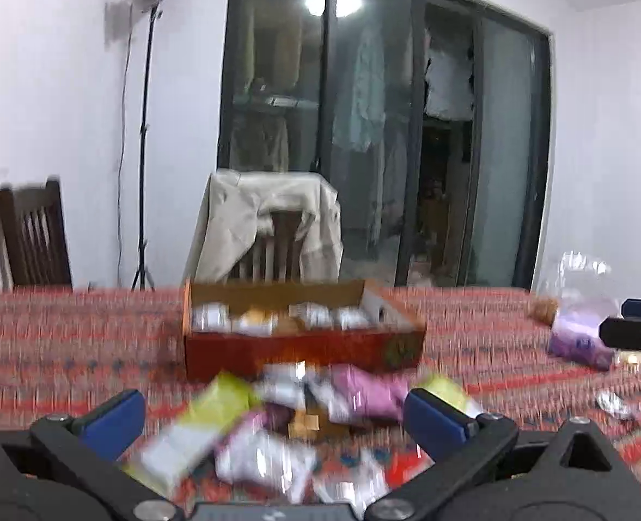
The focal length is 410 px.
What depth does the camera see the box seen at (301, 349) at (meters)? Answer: Roughly 0.494 meters
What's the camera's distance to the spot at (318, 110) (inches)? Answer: Roughly 87.8 inches
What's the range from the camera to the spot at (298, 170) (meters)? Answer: Roughly 2.330 meters
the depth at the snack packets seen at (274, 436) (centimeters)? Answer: Roughly 37.8 centimeters
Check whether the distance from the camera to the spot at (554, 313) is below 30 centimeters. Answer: Nope
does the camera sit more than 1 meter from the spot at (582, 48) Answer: Yep
